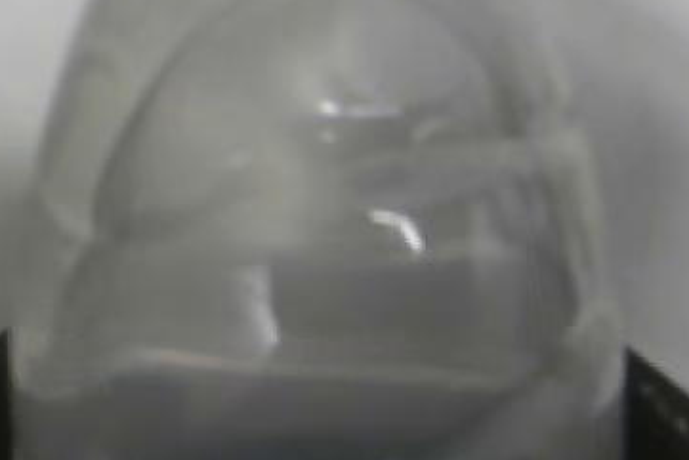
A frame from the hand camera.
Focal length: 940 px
[request] Do I correct left or right to get aligned with the bottle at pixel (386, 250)? Reply in plain English.
[reply] Horizontally, the bottle is offset from the gripper to the right.
[request] In the wrist-mounted camera's picture, how far above or below the tool's aim does the bottle appear, in mm? No need to be exact. Reply in plain English.
[reply] According to the wrist camera, the bottle sits relative to the claw's center line at 16 millimeters up.
